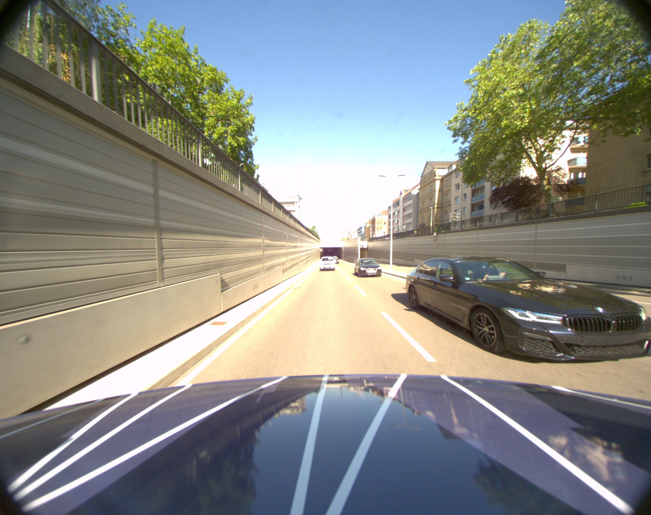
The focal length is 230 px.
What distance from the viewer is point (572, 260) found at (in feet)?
43.2

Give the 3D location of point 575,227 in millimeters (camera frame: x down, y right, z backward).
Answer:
(-1853, 14148, -12986)

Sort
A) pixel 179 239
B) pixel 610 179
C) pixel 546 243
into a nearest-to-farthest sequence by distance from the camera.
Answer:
pixel 179 239 < pixel 546 243 < pixel 610 179

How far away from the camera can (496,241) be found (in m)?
19.2

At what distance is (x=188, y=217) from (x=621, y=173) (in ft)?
119

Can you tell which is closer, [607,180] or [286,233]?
[286,233]

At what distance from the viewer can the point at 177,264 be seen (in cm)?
424

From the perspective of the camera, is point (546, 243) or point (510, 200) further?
point (510, 200)

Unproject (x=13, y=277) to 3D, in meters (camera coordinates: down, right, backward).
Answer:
(0.16, -2.81, -2.05)

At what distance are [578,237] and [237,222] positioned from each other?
17853 mm

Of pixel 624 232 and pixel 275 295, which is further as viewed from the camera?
pixel 624 232

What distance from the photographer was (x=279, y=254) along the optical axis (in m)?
12.9

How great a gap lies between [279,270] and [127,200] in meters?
9.66

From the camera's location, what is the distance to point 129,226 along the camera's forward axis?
3249 millimetres

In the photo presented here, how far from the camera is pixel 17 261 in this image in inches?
81.6

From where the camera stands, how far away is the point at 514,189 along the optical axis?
28.0 meters

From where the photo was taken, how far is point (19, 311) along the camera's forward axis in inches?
82.0

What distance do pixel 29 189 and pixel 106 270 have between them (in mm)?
1083

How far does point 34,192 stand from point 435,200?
65462mm

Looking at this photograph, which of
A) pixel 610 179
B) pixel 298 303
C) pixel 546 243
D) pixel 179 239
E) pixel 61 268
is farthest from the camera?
pixel 610 179

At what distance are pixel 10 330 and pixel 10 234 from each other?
2.76 feet

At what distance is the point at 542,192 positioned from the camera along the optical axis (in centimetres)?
2663

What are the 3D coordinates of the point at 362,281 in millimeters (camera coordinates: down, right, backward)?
(1416, 2371, -15147)
